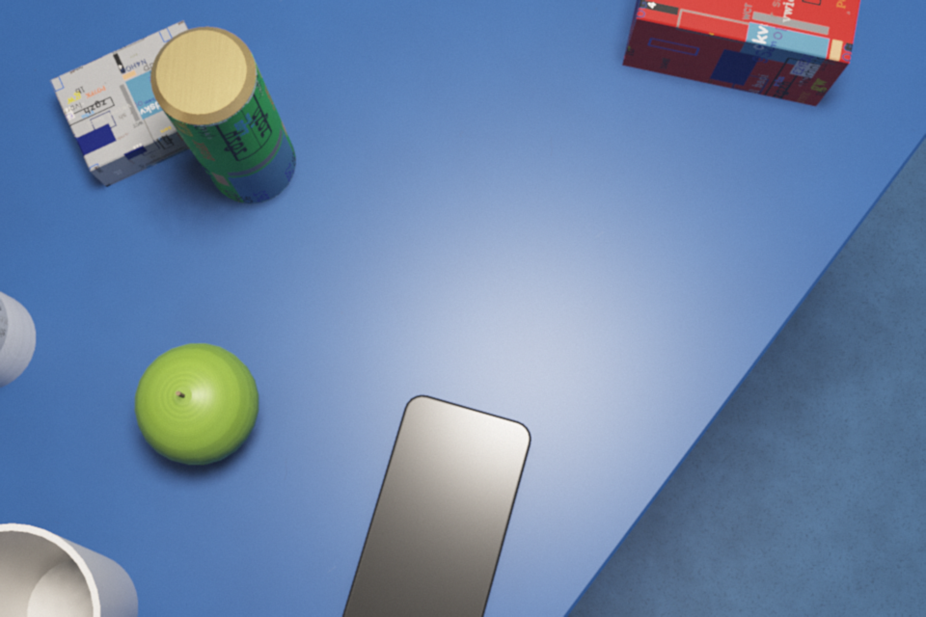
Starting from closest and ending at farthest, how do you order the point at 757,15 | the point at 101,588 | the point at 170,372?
the point at 101,588, the point at 170,372, the point at 757,15

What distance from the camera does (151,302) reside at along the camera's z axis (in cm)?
65.5

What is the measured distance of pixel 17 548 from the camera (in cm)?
56.2

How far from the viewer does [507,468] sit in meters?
0.623

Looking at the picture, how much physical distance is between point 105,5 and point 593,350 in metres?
0.380

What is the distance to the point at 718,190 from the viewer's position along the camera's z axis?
0.667 meters

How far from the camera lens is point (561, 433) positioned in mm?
635

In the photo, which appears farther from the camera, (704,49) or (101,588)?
(704,49)

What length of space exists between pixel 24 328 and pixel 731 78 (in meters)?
0.448

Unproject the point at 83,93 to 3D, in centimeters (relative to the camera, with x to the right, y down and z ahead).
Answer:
(-22.7, -12.9, 65.1)

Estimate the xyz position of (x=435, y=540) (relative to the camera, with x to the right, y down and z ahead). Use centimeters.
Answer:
(-1.6, 13.1, 61.5)

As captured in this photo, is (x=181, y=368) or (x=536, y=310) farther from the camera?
(x=536, y=310)

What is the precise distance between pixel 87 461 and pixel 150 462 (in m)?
0.037

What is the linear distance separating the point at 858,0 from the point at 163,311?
1.460 ft

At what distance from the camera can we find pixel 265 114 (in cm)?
57.6

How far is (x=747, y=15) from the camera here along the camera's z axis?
623 mm

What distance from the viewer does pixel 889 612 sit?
51.98 inches
